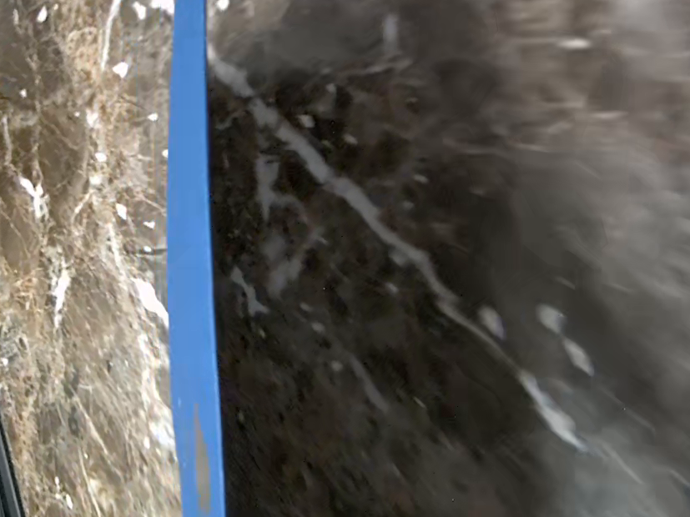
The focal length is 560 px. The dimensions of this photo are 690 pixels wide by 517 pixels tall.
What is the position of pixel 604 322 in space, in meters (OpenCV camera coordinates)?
(0.055, 0.013, 0.141)

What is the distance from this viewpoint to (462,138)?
0.155 metres

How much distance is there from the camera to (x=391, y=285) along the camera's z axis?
16.4 cm

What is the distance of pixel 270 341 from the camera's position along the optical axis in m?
0.183

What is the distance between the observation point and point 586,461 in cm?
14.3

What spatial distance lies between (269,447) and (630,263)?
0.112 meters

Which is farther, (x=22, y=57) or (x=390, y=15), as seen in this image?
(x=22, y=57)

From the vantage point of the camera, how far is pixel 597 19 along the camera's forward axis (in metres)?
0.141

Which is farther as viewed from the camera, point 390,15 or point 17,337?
point 17,337

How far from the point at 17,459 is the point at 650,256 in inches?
10.87

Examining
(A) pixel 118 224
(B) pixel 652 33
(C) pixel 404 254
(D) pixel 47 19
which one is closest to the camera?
(B) pixel 652 33

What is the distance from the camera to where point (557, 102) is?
145 mm

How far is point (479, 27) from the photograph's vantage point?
0.500ft

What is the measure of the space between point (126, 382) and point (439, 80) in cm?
15.8

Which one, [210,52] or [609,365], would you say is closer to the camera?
[609,365]

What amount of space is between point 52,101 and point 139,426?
0.479ft

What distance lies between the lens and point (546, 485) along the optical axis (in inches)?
5.79

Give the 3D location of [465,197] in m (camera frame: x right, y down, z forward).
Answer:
(0.029, -0.015, 0.154)

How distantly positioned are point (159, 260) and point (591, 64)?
14.8 centimetres

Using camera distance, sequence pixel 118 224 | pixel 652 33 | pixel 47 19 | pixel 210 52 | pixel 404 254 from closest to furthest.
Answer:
pixel 652 33, pixel 404 254, pixel 210 52, pixel 118 224, pixel 47 19

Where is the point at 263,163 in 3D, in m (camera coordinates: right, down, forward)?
(-0.028, -0.029, 0.184)

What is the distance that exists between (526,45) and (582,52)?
0.48 inches

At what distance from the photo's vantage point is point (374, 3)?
16.5 cm
